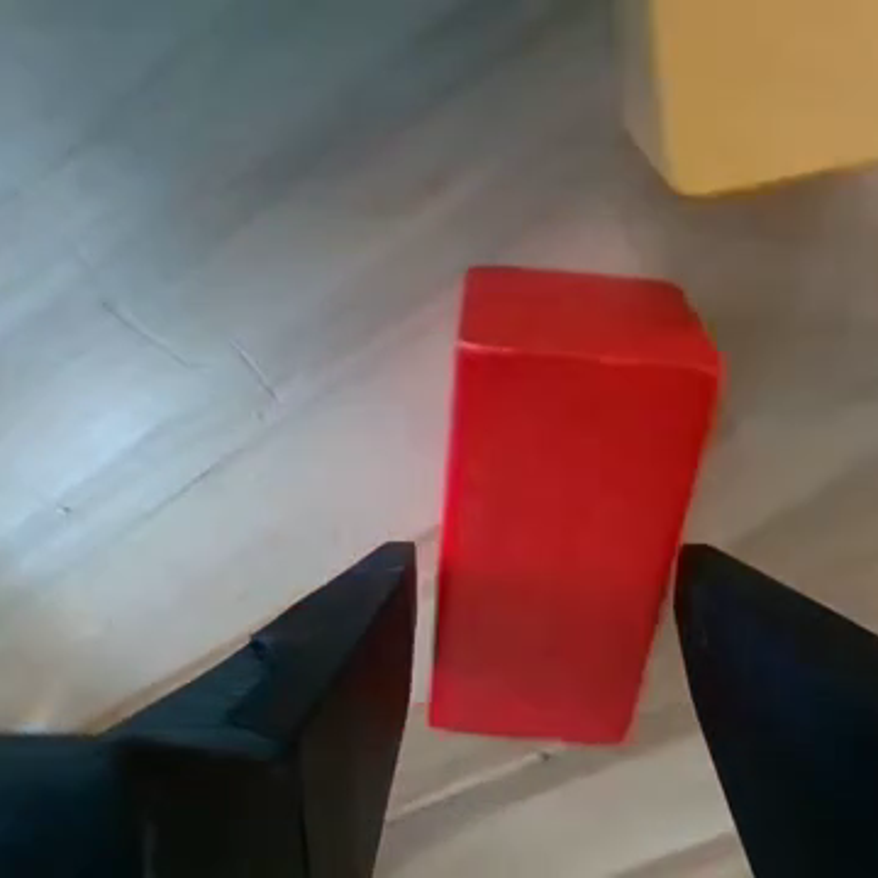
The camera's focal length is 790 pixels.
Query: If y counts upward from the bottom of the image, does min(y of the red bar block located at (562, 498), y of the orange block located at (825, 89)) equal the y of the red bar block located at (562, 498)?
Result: Yes
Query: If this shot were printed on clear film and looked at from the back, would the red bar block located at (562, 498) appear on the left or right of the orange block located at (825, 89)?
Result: Right
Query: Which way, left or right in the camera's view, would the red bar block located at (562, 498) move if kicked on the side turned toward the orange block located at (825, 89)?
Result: Left
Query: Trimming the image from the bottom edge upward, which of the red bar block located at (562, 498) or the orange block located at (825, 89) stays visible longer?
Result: The orange block
